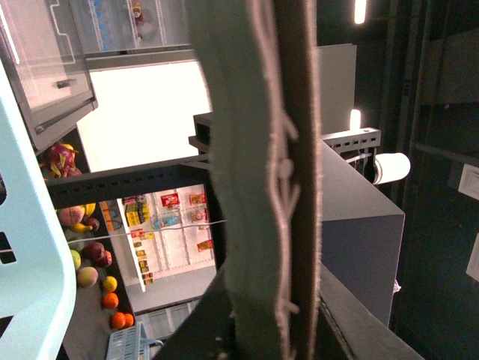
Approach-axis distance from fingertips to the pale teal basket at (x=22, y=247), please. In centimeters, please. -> ~7.7 cm
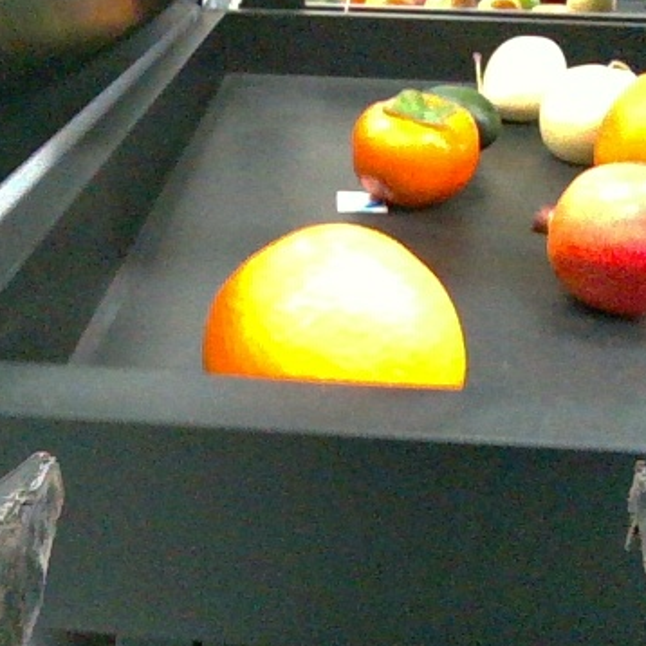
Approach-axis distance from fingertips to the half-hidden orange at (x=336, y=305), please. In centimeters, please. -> ~12.5 cm
